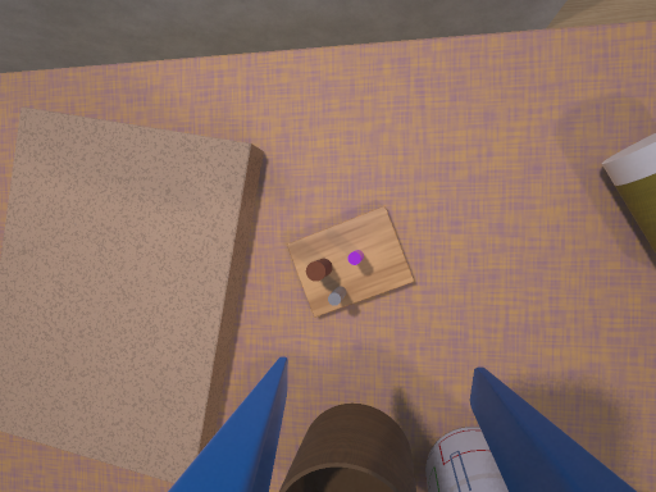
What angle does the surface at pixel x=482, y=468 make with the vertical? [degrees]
Roughly 0°.
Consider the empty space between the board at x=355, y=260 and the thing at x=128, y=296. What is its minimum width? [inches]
Roughly 1.2 in.
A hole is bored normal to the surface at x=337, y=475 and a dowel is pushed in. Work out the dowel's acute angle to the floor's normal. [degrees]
Roughly 0°.
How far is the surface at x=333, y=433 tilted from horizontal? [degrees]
Roughly 89°.
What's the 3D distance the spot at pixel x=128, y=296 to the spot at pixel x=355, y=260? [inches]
Roughly 6.5 in.
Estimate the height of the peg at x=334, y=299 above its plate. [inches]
Roughly 1.2 in.
